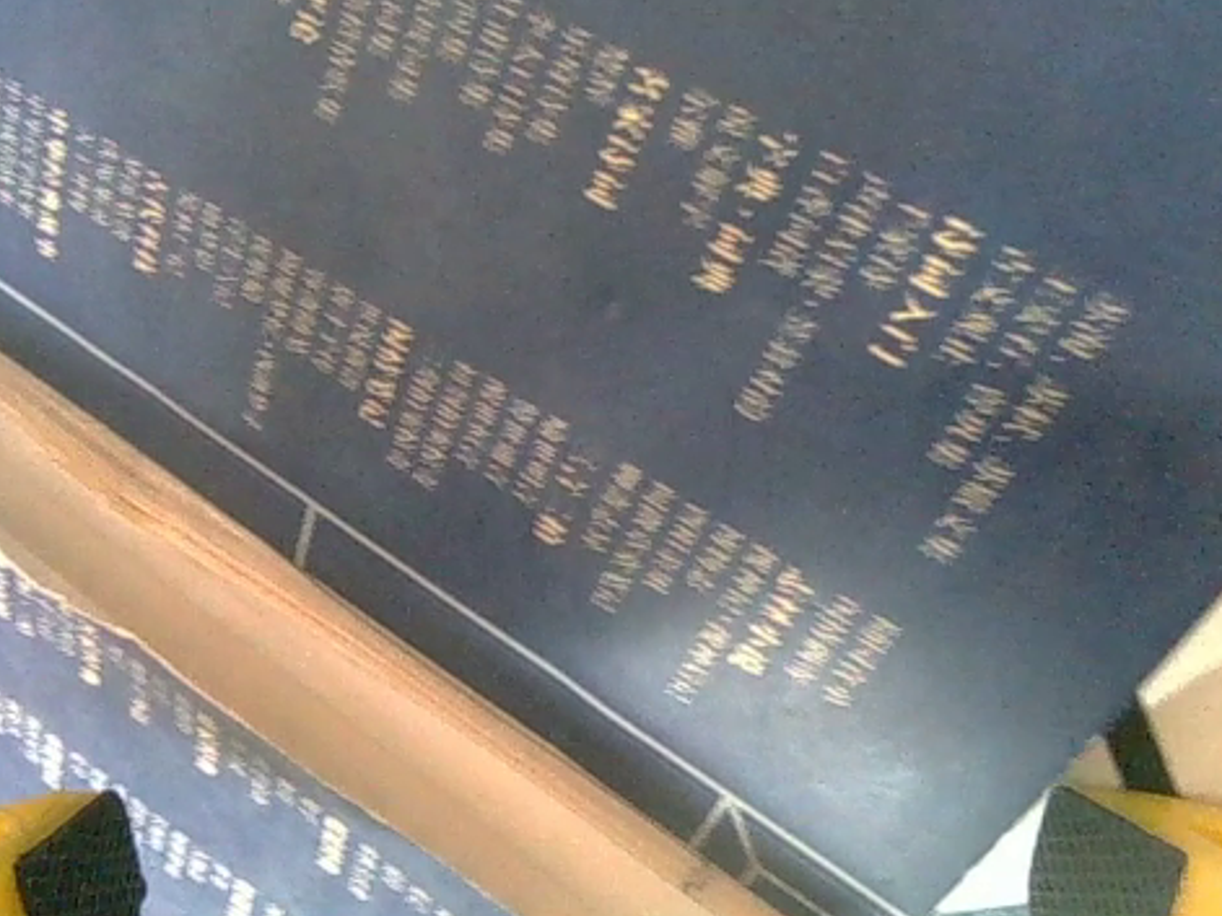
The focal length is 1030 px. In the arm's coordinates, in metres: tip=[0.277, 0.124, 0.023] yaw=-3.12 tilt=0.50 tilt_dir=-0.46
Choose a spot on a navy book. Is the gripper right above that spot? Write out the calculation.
Navy book: pixel (590, 297)
Where the gripper would land: (591, 835)
Offset right in the picture ≈ 0.002 m
Offset up in the picture ≈ 0.049 m
Picture right, in the arm's axes = (cos(yaw), sin(yaw)) = (cos(-3.12), sin(-3.12)) = (-1.000, -0.022)
Picture up, in the arm's axes = (-sin(yaw), cos(yaw)) = (0.022, -1.000)
Move = offset right × picture right + offset up × picture up = 0.002 × (-1.000, -0.022) + 0.049 × (0.022, -1.000) = (-0.001, -0.049) m
Goal = tip + move = (0.277, 0.124) + (-0.001, -0.049) = (0.276, 0.075) m
Distance to move = √((-0.001)² + (-0.049)²) = 0.049 m
Lined up (within 0.02 m)? 0.049 ≥ 0.02, so no
